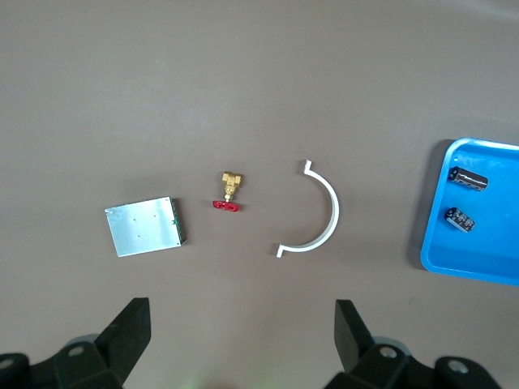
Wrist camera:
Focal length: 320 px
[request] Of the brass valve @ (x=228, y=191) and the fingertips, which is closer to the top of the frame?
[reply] The brass valve @ (x=228, y=191) is closer to the top edge than the fingertips.
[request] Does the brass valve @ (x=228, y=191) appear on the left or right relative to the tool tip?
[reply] It's left for the brass valve @ (x=228, y=191).
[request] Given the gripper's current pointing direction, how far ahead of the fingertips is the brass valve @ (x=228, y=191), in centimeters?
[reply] Around 43.8 centimeters to go.
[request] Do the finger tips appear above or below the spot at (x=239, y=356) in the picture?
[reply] The finger tips appear above the spot at (x=239, y=356) in the picture.
